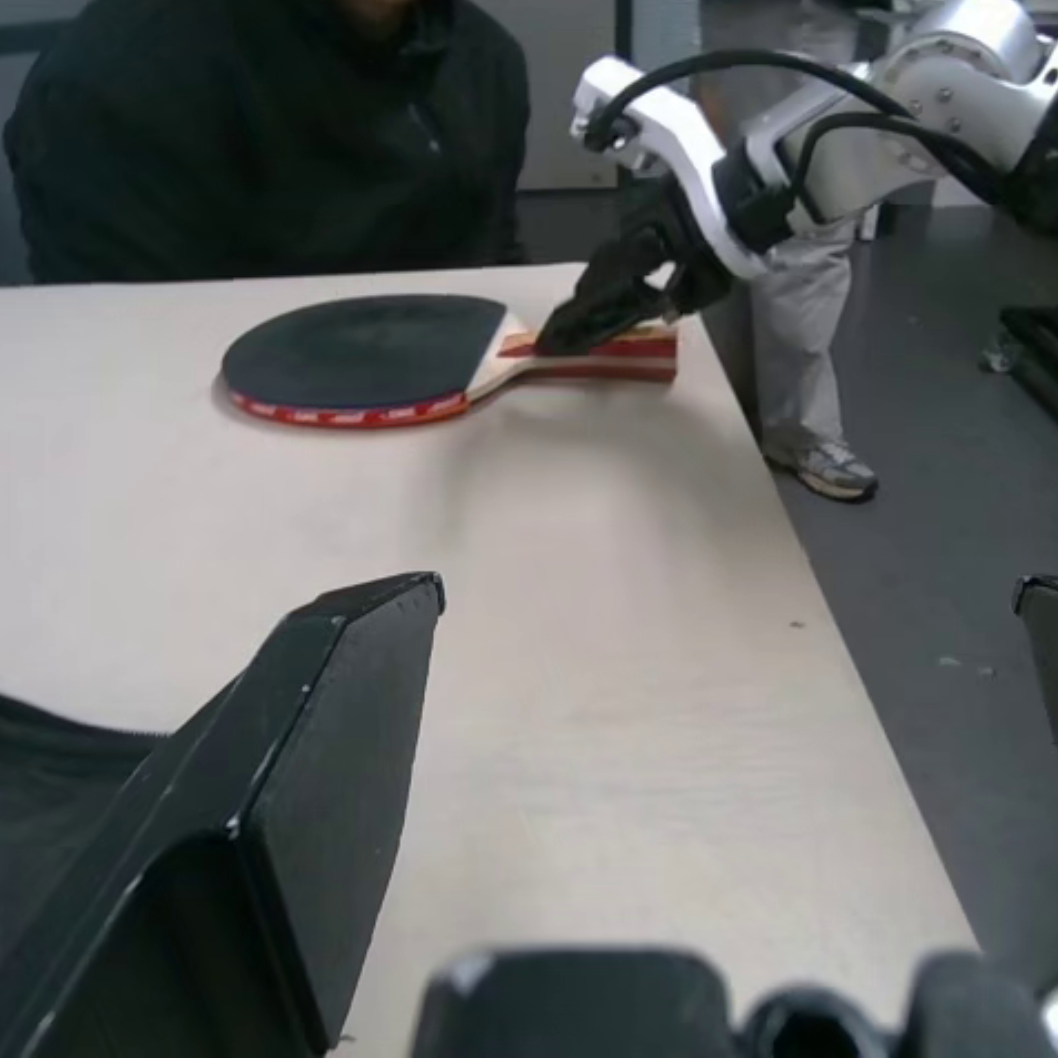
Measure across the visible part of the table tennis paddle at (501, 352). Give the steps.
True span ≈ 24.2 cm
Edge pixels: (223, 374), (675, 339)
Apparent span = √((675 - 223)² + (374 - 339)²) = 453 px
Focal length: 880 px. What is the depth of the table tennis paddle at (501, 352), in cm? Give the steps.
Depth = focal length × true span / apparent span = 880 × 24.2 / 453 = 47.0 cm
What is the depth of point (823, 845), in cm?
23.9
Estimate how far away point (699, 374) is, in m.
0.483
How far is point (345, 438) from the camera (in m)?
0.425
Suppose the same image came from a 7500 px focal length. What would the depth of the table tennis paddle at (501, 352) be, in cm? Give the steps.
Depth = focal length × true span / apparent span = 7500 × 24.2 / 453 = 400.7 cm
